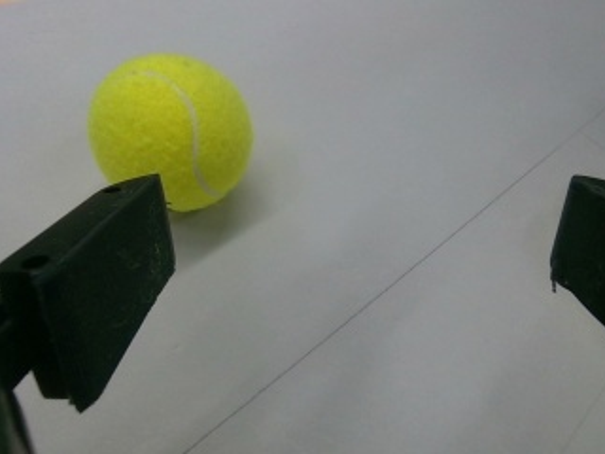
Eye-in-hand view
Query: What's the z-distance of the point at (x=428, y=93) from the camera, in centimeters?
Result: 26.4 cm
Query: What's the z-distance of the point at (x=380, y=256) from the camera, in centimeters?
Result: 19.2 cm
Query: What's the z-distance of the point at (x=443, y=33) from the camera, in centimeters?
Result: 30.6 cm
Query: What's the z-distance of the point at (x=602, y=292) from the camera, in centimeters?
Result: 7.3 cm
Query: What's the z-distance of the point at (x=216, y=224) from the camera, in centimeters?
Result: 19.5 cm
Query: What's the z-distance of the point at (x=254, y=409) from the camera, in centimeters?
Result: 15.1 cm
